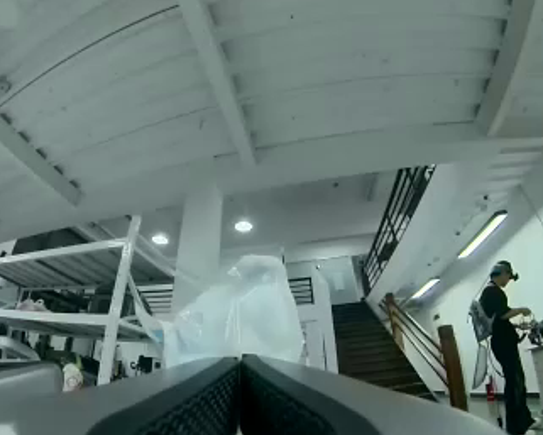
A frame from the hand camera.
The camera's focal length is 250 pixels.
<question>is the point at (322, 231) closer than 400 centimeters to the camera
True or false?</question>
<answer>False.</answer>
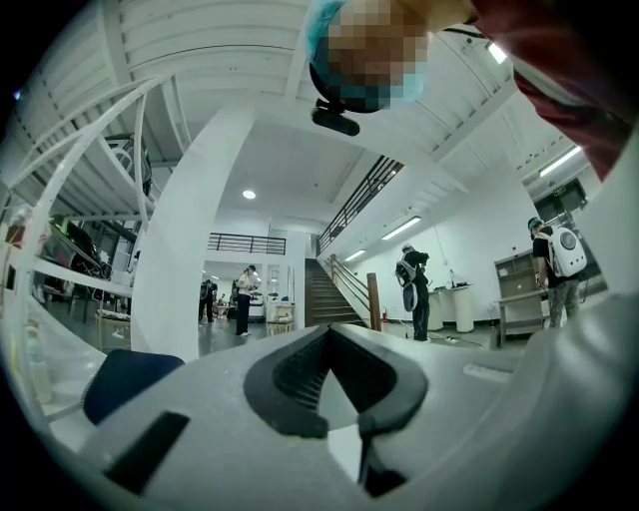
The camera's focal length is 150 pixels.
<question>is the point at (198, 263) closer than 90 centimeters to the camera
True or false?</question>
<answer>True.</answer>
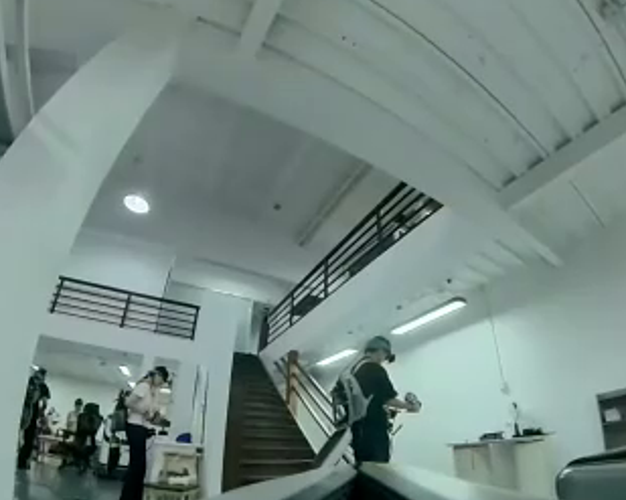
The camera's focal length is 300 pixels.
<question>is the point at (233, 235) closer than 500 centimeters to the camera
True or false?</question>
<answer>False.</answer>
